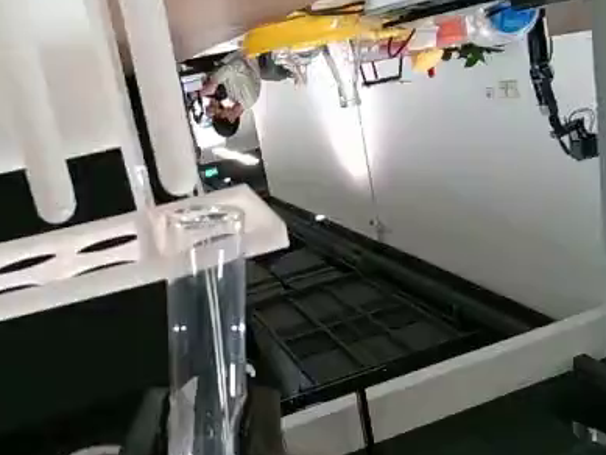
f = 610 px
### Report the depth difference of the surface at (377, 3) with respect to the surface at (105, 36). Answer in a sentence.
The surface at (377, 3) is more remote from the camera than the surface at (105, 36) by 48.1 centimetres.

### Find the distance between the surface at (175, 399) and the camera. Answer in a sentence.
Seen from the camera, the surface at (175, 399) lies at a depth of 13.9 centimetres.

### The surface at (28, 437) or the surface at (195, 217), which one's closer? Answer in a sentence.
Checking the surface at (195, 217) against the surface at (28, 437), the one with less depth is the surface at (195, 217).

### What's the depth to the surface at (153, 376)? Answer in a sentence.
The surface at (153, 376) lies at roughly 142.1 centimetres from the camera.

